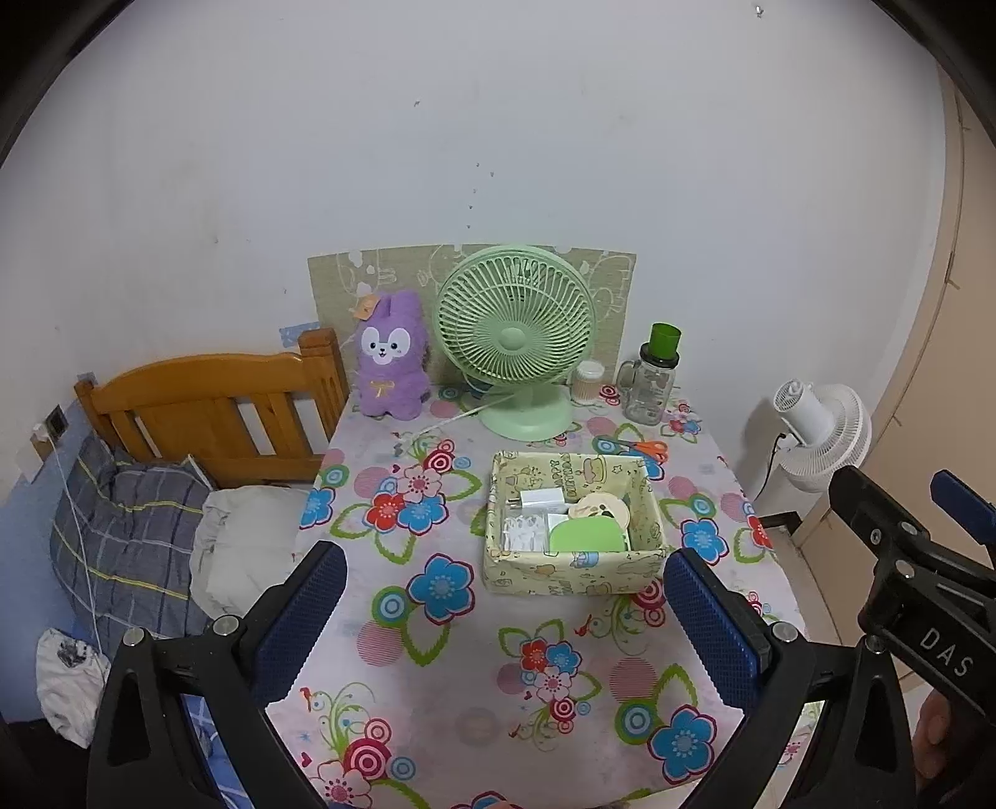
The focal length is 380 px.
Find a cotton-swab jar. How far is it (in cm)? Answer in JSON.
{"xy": [589, 379], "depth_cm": 69.2}
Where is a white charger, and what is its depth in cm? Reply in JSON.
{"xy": [541, 498], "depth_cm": 48.5}
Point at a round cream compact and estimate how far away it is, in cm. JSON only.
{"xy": [600, 507], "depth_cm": 49.2}
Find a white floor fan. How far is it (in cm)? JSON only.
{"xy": [818, 429], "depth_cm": 66.9}
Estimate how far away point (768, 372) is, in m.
0.800
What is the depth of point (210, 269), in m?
0.542
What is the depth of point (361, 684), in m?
0.338
